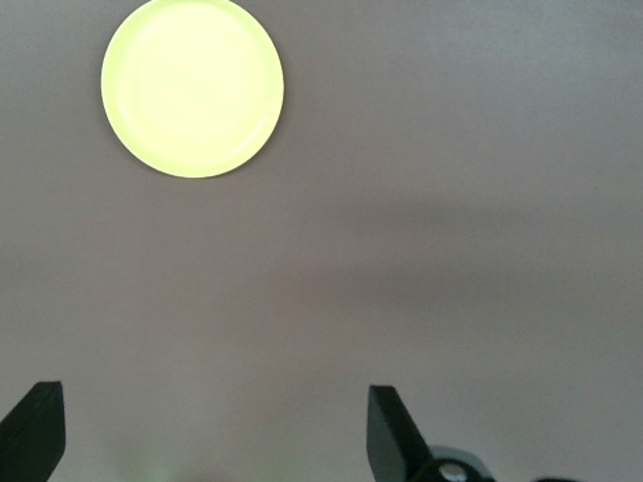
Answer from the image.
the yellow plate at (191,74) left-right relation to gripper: left
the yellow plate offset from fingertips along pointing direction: 39 cm
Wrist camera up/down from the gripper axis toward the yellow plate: up
